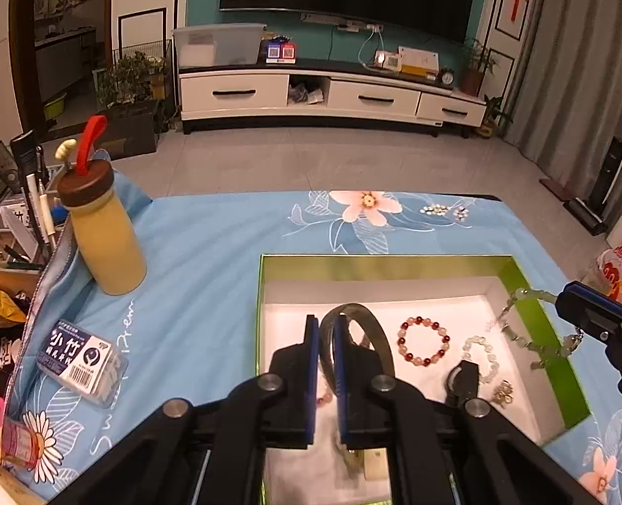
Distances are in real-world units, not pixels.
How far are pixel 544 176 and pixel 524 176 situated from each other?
30.0 cm

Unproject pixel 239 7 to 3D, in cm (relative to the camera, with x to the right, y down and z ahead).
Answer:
(-43.0, -139.3, 128.7)

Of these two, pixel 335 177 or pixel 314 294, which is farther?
pixel 335 177

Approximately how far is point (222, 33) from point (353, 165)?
3.268 feet

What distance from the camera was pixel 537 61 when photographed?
1589 millimetres

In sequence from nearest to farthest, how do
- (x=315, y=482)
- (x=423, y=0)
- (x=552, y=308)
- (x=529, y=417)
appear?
1. (x=315, y=482)
2. (x=529, y=417)
3. (x=552, y=308)
4. (x=423, y=0)

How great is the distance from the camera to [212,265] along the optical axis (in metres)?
0.336

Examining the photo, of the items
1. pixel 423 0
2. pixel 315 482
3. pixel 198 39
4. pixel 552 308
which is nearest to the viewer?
pixel 315 482

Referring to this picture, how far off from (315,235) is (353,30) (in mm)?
1822

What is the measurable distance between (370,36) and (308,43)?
16.13 inches

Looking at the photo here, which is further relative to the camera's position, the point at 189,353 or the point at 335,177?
the point at 335,177

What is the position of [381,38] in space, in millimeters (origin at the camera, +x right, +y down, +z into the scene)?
(444, -1397, 1595)

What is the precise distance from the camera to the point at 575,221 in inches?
55.10

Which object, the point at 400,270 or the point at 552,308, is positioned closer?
the point at 400,270

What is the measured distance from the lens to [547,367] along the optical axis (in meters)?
0.218

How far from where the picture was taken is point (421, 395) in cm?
7.2

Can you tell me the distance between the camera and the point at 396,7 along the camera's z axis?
140.1 cm

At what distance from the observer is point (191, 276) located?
322mm

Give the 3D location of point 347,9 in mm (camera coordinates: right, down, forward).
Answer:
(205, -1464, 1396)

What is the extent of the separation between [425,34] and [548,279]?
201.2 centimetres

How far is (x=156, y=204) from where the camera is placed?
15.75 inches

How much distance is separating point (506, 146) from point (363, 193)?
8.042ft

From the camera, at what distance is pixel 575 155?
1509 millimetres
